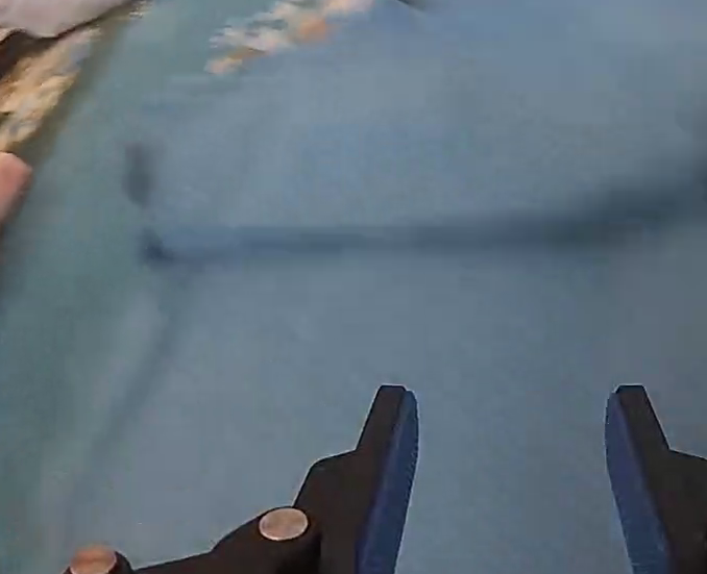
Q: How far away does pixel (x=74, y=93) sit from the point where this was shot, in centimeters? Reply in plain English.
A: The camera is separated from pixel (x=74, y=93) by 58.6 cm.
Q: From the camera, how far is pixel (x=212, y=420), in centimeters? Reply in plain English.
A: The z-distance from the camera to pixel (x=212, y=420) is 24.7 cm.
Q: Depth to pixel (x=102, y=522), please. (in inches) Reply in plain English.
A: The estimated depth of pixel (x=102, y=522) from the camera is 10.2 in.
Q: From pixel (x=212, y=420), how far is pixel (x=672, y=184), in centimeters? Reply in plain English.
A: A string stretched from pixel (x=212, y=420) to pixel (x=672, y=184) would measure 19.0 cm.
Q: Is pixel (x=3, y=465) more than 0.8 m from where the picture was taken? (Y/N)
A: N
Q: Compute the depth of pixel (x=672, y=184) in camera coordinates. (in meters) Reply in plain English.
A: The z-distance from the camera to pixel (x=672, y=184) is 0.183 m.
